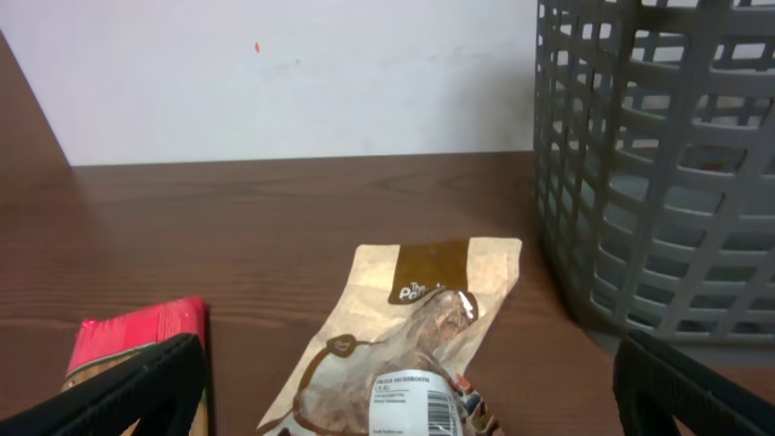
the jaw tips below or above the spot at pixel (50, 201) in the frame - below
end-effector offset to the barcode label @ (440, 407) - right: 2.7 centimeters; down: 10.7 centimeters; forward: 7.0 centimeters
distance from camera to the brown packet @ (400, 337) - 28.5 centimeters
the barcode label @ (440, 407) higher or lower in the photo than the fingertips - lower
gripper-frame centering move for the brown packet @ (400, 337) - right: 0.8 centimeters; down: 13.0 centimeters
